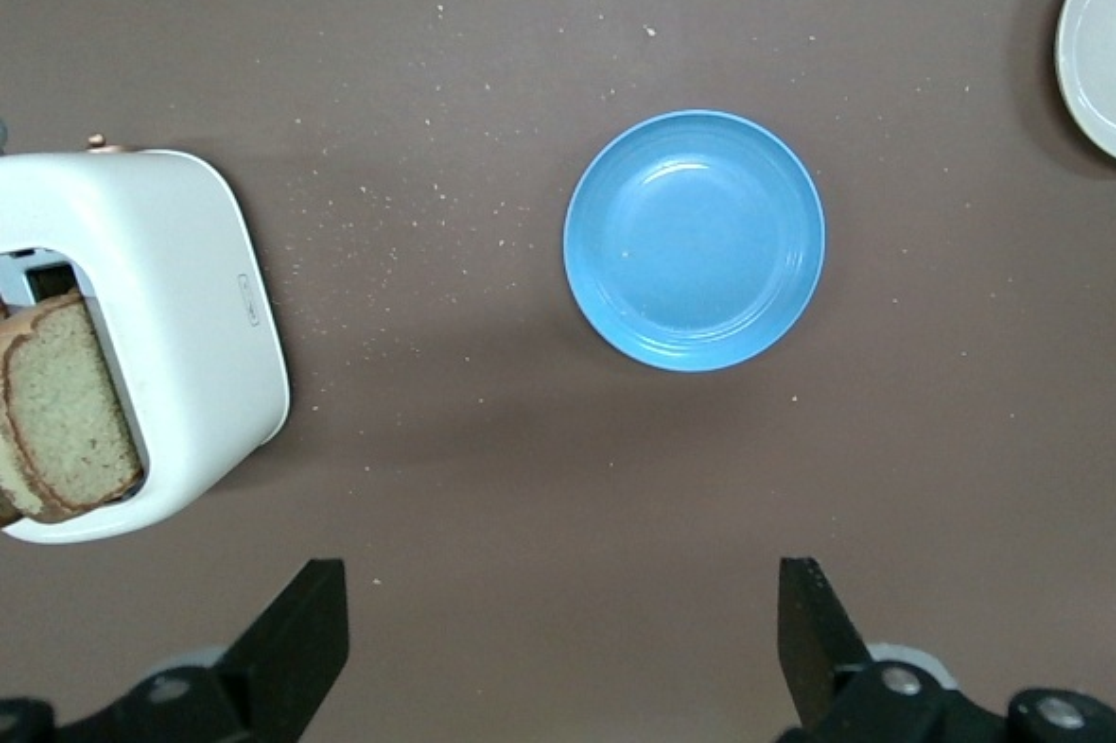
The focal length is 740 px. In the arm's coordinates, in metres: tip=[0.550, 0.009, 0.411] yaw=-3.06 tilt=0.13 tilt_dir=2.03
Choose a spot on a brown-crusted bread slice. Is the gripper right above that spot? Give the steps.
Brown-crusted bread slice: pixel (69, 458)
Spot straight below the gripper: (572, 273)
Offset right in the image ~ -0.255 m
Offset up in the image ~ -0.054 m
Image right, in the arm's axes = (cos(yaw), sin(yaw)) = (cos(-3.06), sin(-3.06)) = (-0.997, -0.082)
Image up, in the arm's axes = (-sin(yaw), cos(yaw)) = (0.082, -0.997)
Move = offset right * image right + offset up * image up = -0.255 * (-0.997, -0.082) + (-0.054) * (0.082, -0.997) = (0.250, 0.075) m
Goal = tip + move = (0.550, 0.009) + (0.250, 0.075) = (0.800, 0.084) m
Distance to move = sqrt(0.250**2 + 0.075**2) = 0.261 m
Lined up (within 0.02 m)? 0.261 >= 0.02, so no
